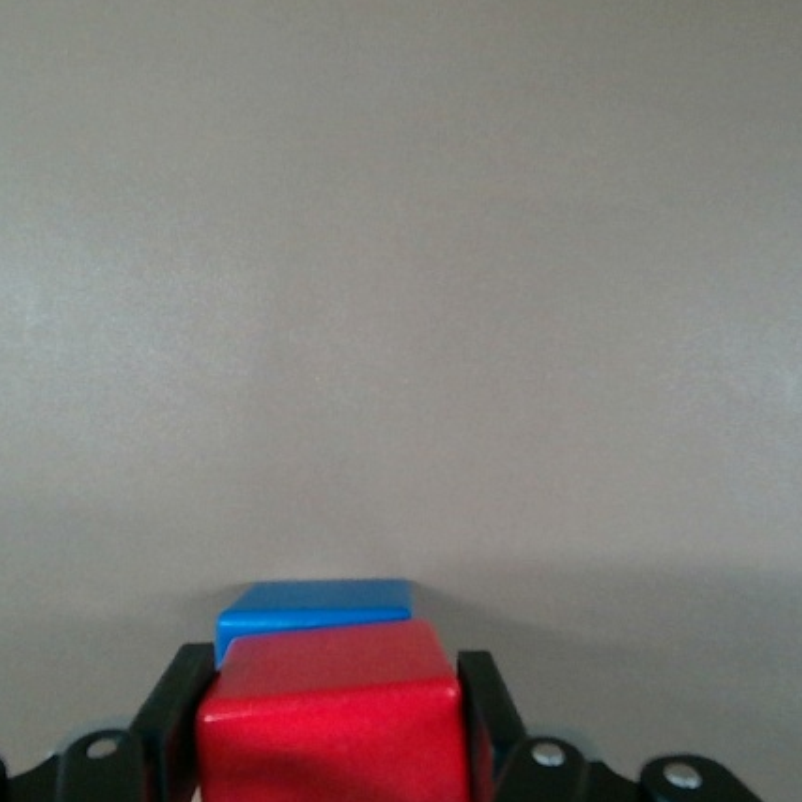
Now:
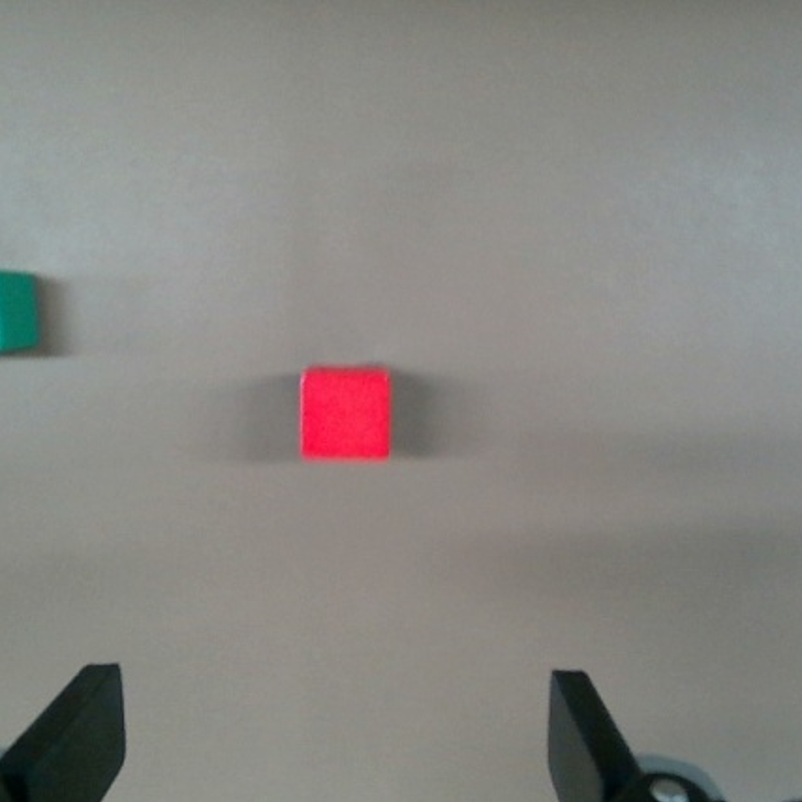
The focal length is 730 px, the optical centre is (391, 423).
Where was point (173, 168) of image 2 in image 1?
[46, 145]
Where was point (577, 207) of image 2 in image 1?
out of view
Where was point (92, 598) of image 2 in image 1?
out of view
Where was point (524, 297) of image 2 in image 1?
[728, 483]
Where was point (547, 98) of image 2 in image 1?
[801, 97]
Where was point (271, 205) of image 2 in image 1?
[226, 237]
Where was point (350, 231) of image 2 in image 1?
[379, 307]
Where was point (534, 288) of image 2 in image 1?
[749, 466]
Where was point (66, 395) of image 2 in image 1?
out of view
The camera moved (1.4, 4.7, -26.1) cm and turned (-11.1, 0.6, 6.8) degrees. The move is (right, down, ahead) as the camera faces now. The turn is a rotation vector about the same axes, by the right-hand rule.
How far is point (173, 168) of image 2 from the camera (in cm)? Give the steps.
Match in image 1: (46, 145)
Lens distortion: small
With the camera's turn undone = (46, 145) rotated by (11.1, -0.6, -6.8) degrees = (-39, 16)
Disparity in x = -39 - 173 = -212 px
Pixels from centre = -39 - 391 = -430 px
Depth = (focal length * move right - pixels from centre * move ahead) / disparity = (730 * 1.4 - (-430) * (-26.1)) / (-212) = (1022 - 11223) / (-212) = -10201 / (-212) = 48.1 cm
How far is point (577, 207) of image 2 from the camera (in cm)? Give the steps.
Match in image 1: out of view, so can't triangulate
Depth by eye: about 48.3 cm
